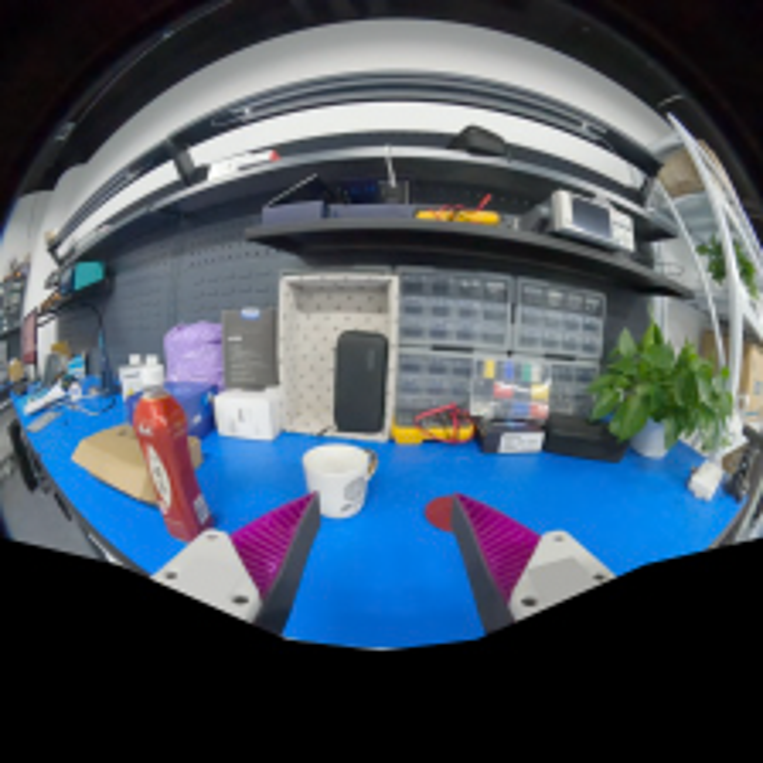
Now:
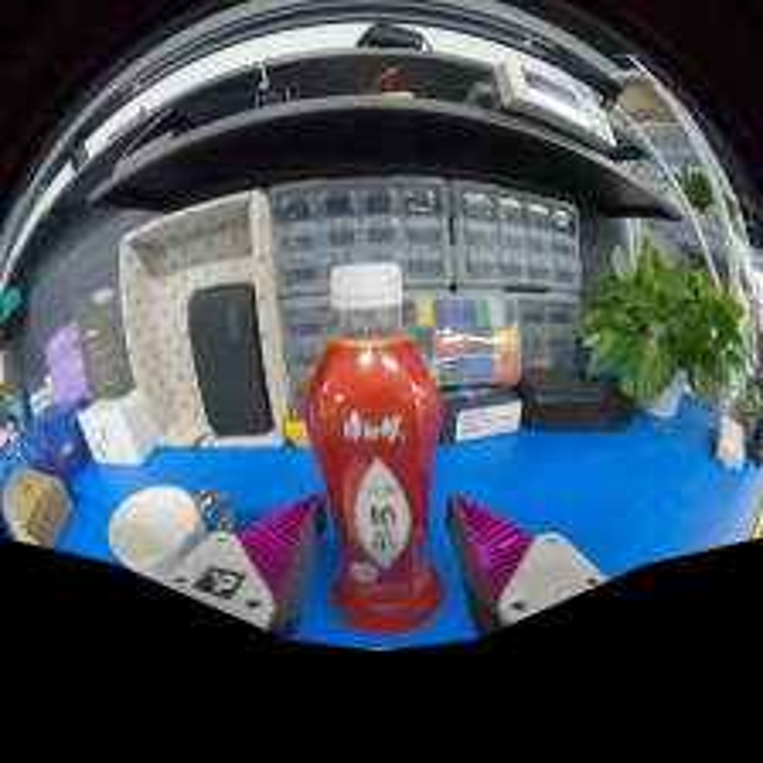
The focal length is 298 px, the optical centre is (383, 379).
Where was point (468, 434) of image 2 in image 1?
[507, 449]
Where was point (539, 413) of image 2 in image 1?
[555, 442]
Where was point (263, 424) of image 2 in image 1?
[375, 426]
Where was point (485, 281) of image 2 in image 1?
[531, 349]
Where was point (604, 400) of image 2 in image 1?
[601, 437]
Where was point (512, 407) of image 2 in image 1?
[537, 435]
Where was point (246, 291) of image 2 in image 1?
[382, 340]
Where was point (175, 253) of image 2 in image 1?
[320, 298]
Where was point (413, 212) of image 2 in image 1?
[489, 299]
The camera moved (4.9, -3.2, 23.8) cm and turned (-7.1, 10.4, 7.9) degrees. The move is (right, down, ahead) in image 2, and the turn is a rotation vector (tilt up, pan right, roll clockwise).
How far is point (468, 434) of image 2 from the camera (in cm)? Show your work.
Same point in image 1: (507, 449)
Lens distortion: too large to triangulate
Estimated depth ~ 39.3 cm
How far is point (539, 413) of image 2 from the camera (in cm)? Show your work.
Same point in image 1: (555, 442)
Lens distortion: too large to triangulate
Estimated depth ~ 38.4 cm
